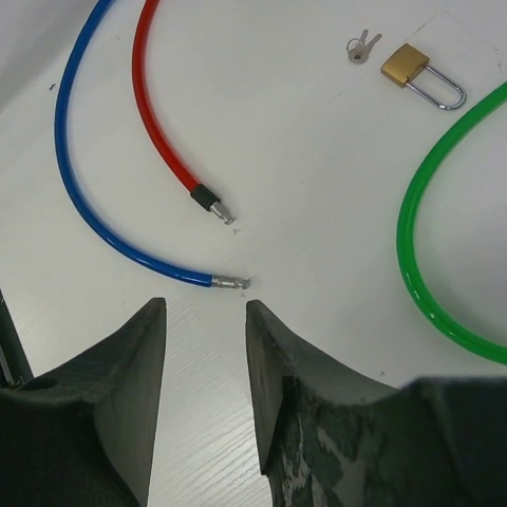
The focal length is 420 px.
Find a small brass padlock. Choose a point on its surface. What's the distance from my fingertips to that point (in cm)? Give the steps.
Where the fingertips would meet: at (205, 310), depth ~ 14.9 cm
Small brass padlock: at (407, 63), depth ~ 35.0 cm
Ahead = object depth - fingertip depth = 35.0 - 14.9 = 20.1 cm
Right of the fingertips ~ 17.1 cm
Down from the fingertips ~ -18.5 cm
Straight-line distance = sqrt(ahead**2 + right**2 + down**2) = sqrt(20.1**2 + 17.1**2 + (-18.5)**2) = 32.2 cm
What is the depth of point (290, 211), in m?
0.372
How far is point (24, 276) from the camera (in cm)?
47.6
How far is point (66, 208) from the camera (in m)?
0.474
